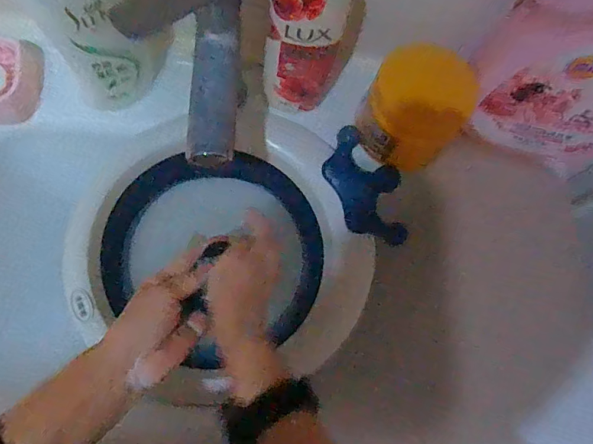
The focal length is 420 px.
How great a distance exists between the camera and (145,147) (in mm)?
451

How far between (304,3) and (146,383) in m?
0.32

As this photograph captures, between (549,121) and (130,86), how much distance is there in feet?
1.42

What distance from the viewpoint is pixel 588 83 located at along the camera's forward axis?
0.39 metres

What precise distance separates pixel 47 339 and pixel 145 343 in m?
0.17

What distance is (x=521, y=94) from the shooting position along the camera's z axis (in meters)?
0.41

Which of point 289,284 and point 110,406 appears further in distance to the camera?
point 289,284

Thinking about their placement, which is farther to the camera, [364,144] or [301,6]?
[364,144]

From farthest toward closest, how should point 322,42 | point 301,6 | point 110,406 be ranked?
point 322,42 → point 301,6 → point 110,406

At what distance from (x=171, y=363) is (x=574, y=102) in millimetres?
429

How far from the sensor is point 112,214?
45.1cm

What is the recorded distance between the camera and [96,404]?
28.3cm

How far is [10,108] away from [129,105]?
0.412 feet

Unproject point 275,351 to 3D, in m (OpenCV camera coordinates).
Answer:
(-0.023, 0.140, 0.451)

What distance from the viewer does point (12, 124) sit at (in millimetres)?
441

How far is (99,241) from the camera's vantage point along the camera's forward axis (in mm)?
438

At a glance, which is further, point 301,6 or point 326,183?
point 326,183

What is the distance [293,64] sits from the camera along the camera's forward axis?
413 mm

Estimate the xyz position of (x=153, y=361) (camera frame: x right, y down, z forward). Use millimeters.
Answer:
(-106, 103, 306)

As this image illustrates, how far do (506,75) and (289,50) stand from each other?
0.21m

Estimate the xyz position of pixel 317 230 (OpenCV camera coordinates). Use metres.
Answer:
(0.024, 0.010, 0.473)

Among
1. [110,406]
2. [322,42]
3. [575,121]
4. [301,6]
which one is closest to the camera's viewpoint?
[110,406]

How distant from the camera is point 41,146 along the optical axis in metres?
0.45
